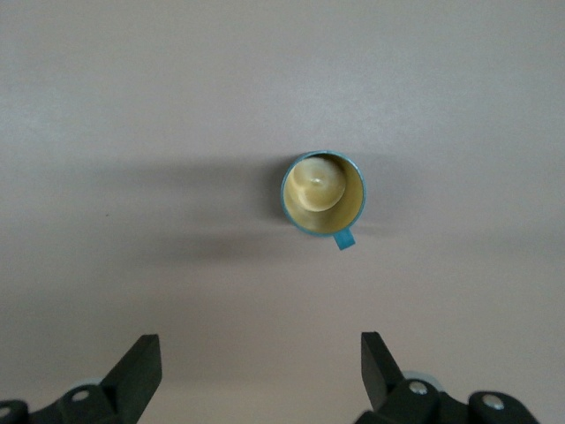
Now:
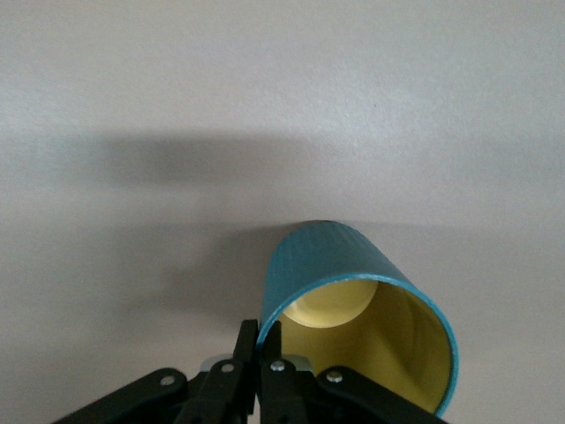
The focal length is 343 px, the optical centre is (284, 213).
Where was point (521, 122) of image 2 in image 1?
[408, 81]
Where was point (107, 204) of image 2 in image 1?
[190, 131]
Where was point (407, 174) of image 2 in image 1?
[349, 111]
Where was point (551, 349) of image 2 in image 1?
[438, 213]
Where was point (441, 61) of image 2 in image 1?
[364, 50]
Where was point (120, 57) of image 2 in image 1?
[199, 53]
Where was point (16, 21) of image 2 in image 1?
[149, 37]
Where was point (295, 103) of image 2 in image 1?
[289, 74]
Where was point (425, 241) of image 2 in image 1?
[362, 149]
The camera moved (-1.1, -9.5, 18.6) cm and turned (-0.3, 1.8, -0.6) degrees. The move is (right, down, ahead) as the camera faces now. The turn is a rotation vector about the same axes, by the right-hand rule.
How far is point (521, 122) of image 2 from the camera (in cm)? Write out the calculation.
Match in image 1: (408, 81)
Lens distortion: small
Without the rotation = (408, 81) rotated by (0.3, -1.8, 0.6) degrees = (398, 82)
Shift in x = 398 - 521 = -123 px
Pixels from centre = 398 - 284 = 114 px
Depth = (focal length · move right - pixels from centre · move ahead) / shift = (343 · (-1.1) - 114 · 18.6) / (-123) = (-377.3 - 2120.4) / (-123) = -2497.7 / (-123) = 20.3 cm
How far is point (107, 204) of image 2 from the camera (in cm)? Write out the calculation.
Match in image 1: (190, 131)
Lens distortion: small
Without the rotation = (190, 131) rotated by (0.3, -1.8, 0.6) degrees = (179, 127)
Shift in y = 127 - 204 = -77 px
Pixels from centre = 127 - 213 = -86 px
Depth = (focal length · move down - pixels from centre · move ahead) / shift = (343 · (-9.5) - (-86) · 18.6) / (-77) = (-3258.5 - (-1599.6)) / (-77) = -1658.9 / (-77) = 21.5 cm
